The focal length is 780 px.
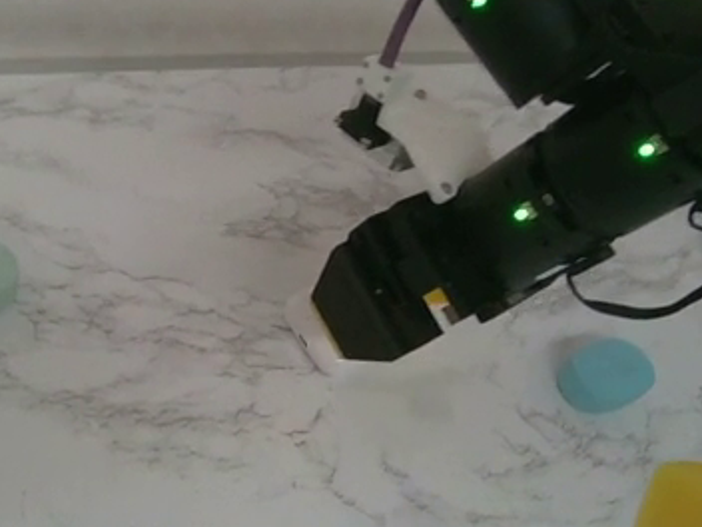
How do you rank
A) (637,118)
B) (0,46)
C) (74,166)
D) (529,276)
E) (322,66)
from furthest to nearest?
(322,66) > (0,46) > (74,166) > (529,276) > (637,118)

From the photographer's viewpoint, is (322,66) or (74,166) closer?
(74,166)

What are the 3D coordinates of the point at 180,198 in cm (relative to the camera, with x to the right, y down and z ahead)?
(-11.5, -4.4, 51.5)

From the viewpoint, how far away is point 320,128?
607 millimetres

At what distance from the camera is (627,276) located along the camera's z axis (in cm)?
60.9

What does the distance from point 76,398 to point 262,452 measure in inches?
4.09

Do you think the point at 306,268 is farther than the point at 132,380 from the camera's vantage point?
Yes

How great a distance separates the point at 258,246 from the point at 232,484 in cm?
16.7

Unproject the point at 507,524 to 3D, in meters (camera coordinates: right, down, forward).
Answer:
(0.084, 0.142, 0.442)

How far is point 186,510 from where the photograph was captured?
1.259ft

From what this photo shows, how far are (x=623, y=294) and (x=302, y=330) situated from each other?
0.253m

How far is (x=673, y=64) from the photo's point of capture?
0.278 meters

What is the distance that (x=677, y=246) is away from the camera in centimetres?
65.2

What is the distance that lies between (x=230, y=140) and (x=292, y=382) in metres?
0.203

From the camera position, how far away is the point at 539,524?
1.473 ft

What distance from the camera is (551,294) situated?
1.872 ft

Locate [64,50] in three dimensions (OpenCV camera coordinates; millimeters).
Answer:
(-225, -168, 587)

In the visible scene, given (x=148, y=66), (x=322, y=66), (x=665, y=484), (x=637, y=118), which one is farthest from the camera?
(x=322, y=66)

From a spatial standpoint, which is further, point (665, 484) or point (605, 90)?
point (605, 90)

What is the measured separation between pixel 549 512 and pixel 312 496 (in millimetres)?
139

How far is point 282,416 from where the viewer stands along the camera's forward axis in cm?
43.7

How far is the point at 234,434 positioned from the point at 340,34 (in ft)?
1.332

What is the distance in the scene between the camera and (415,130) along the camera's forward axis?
376 mm
